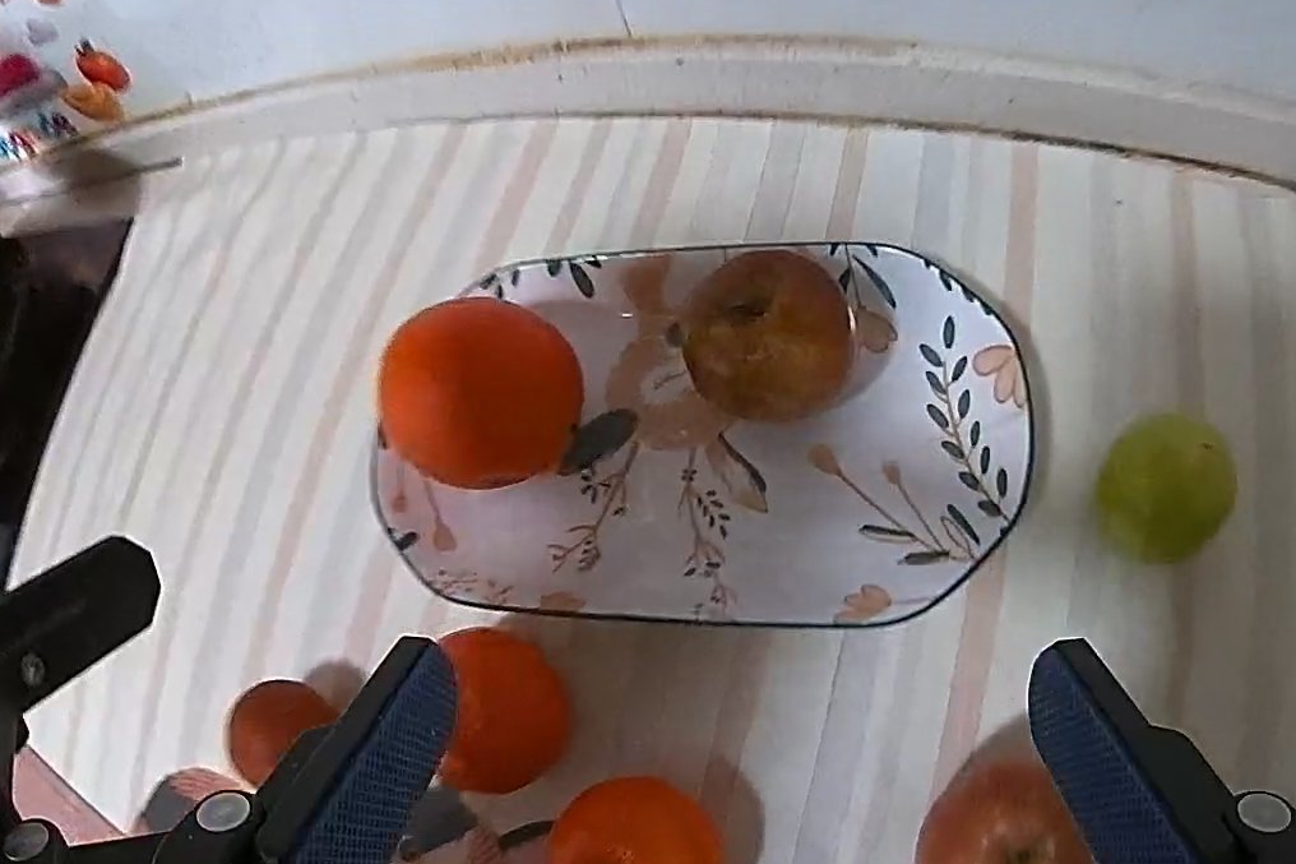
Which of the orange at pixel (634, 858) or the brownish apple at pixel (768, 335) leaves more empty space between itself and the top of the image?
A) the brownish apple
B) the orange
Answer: B) the orange
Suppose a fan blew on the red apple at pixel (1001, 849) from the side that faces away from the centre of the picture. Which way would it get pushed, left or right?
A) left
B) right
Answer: A) left
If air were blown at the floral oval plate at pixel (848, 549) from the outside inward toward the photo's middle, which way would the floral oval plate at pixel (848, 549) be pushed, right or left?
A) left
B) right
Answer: A) left
